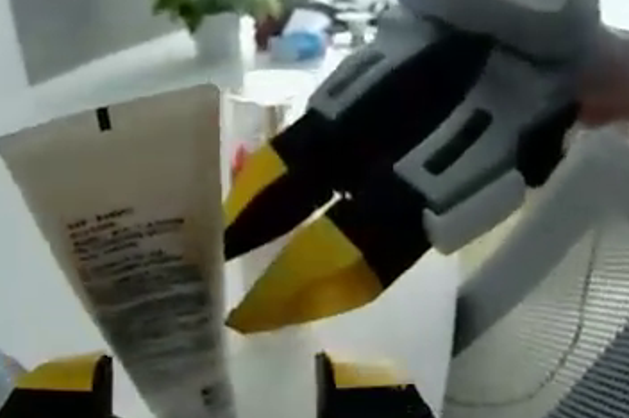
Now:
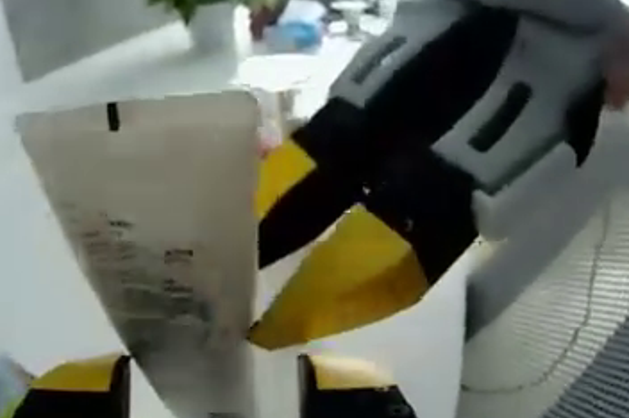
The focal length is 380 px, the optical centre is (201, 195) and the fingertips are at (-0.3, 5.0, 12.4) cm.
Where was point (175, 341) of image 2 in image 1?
[156, 341]
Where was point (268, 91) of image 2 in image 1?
[260, 105]
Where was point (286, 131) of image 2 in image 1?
[268, 140]
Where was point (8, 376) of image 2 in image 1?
[2, 370]
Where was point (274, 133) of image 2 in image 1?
[257, 142]
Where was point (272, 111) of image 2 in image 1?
[261, 125]
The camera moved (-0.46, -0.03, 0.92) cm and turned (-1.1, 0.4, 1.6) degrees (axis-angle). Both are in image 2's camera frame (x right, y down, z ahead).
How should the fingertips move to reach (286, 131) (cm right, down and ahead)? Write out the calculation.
Same point in image 1: (268, 140)
Lens distortion: too large to triangulate
Depth ≈ 15.8 cm
Right of the camera ≈ 3.6 cm
Down from the camera ≈ -2.8 cm
Offset = (right, down, depth) − fingertips = (3.6, -2.8, 15.8) − (-0.3, 5.0, 12.4) = (3.9, -7.8, 3.4) cm
Would the fingertips close on that exact spot? no
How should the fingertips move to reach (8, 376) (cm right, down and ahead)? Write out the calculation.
Same point in image 1: (2, 370)
Lens distortion: too large to triangulate
Depth ≈ 22.6 cm
Right of the camera ≈ -14.0 cm
Down from the camera ≈ 13.0 cm
Offset = (right, down, depth) − fingertips = (-14.0, 13.0, 22.6) − (-0.3, 5.0, 12.4) = (-13.7, 8.0, 10.2) cm
Would the fingertips close on that exact spot? no
